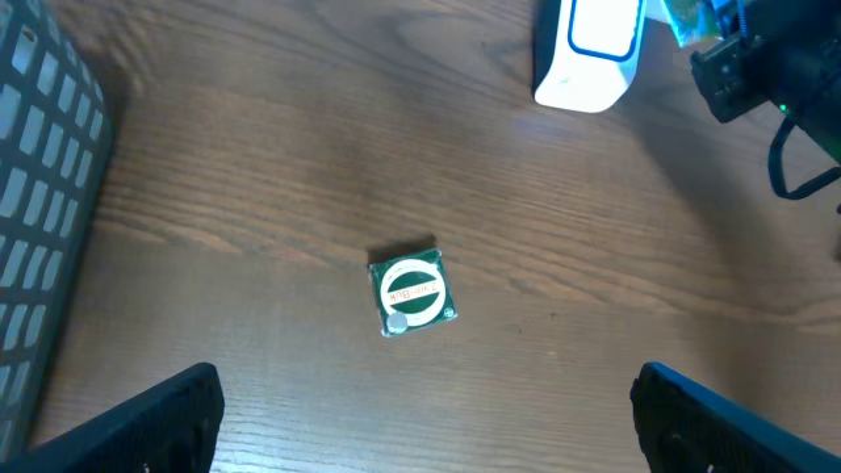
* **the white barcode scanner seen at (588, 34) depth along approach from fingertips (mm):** 373
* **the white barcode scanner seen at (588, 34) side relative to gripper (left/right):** right
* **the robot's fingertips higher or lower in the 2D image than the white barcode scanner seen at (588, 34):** lower
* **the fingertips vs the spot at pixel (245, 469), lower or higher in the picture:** higher
